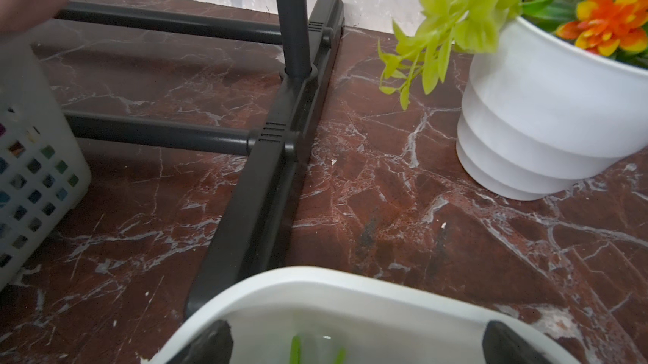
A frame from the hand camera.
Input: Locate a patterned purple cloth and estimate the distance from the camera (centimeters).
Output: No patterned purple cloth in view, so I can't say.
